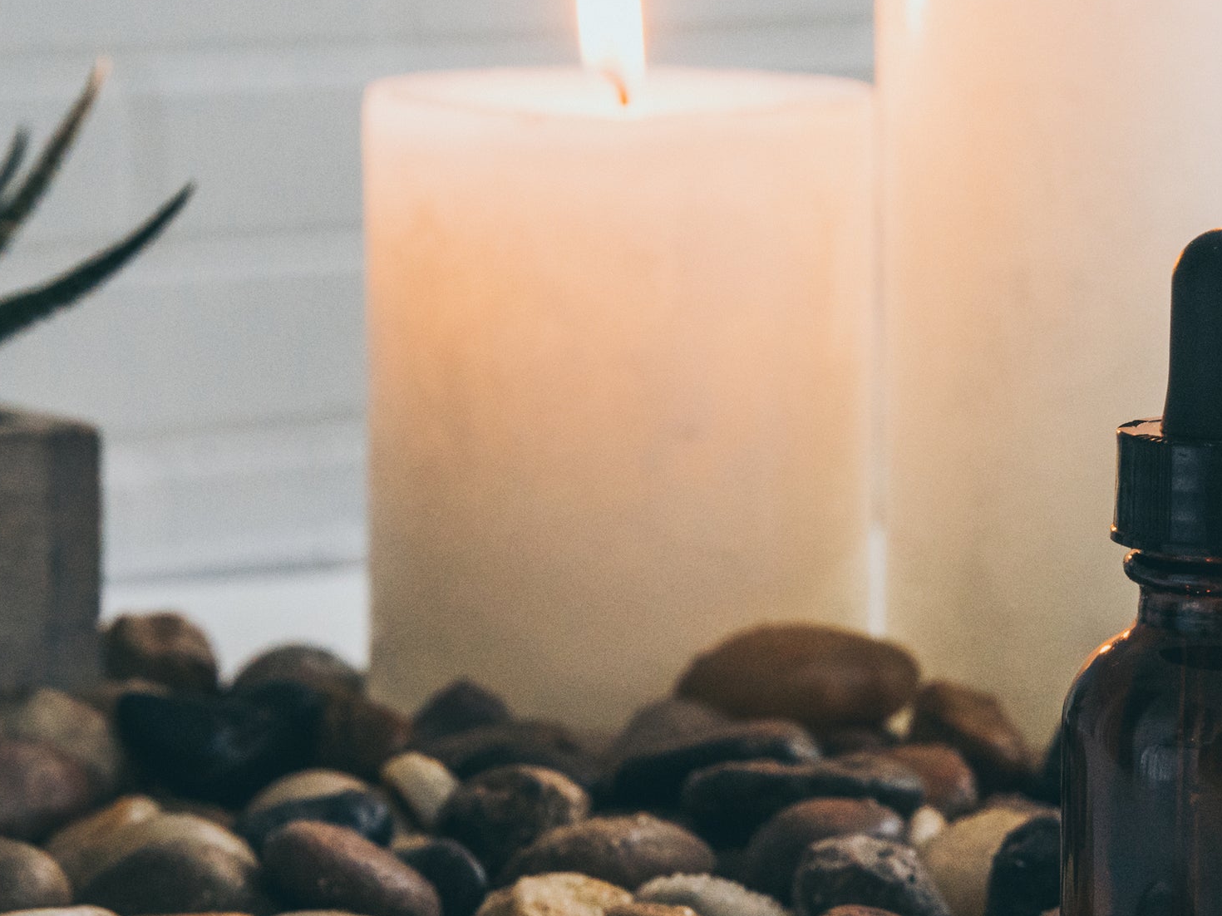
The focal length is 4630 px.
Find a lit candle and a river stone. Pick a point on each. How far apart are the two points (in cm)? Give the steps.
Lit candle: pixel (1123, 133), depth: about 64.0 cm
River stone: pixel (804, 676), depth: about 65.2 cm
Offset across the image: about 8.8 cm
Depth offset = 65.2 - 64.0 = 1.2 cm
Straight-line distance = sqrt(offset across the image^2 + depth offset^2) = sqrt(8.8^2 + 1.2^2) = 8.9 cm
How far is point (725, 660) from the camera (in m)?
0.662
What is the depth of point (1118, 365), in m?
0.648
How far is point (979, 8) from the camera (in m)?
0.645
